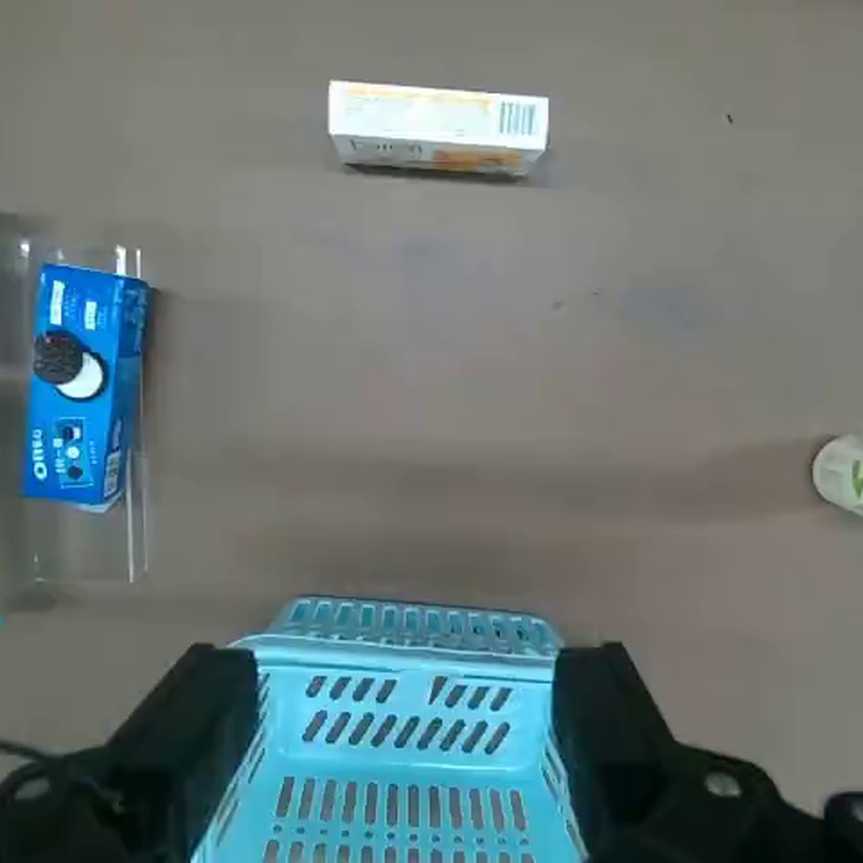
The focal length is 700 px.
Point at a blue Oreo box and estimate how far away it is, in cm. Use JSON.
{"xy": [87, 310], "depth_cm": 50.7}
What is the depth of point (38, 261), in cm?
57.8
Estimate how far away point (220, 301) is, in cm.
59.1
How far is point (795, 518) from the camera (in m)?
0.652
